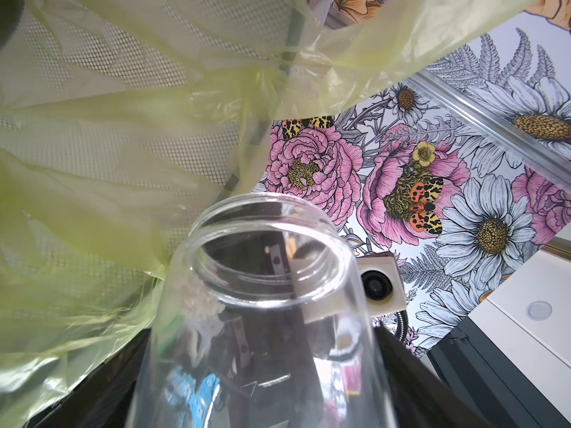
What distance separates the spot at <39, 42> from the camera? Tell me briefly.
About 19.0 centimetres.
Which has the larger distance to the camera, the spot at <197, 70> or the spot at <359, 205>? Tell me briefly.
The spot at <359, 205> is deeper.
Checking: how far is the spot at <477, 303> from the spot at <359, 205>? Tell me briefly.
Close to 44.1 centimetres.
The spot at <477, 303> farther than the spot at <236, 29> by? Tell me briefly.
Approximately 63.3 centimetres.
So which is further, the spot at <501, 37> or the spot at <192, 26>? Tell me briefly.
Probably the spot at <501, 37>.
what is distance between the spot at <192, 26> and the spot at <236, 29>
Tell me briefly.
Estimated: 3.3 centimetres.
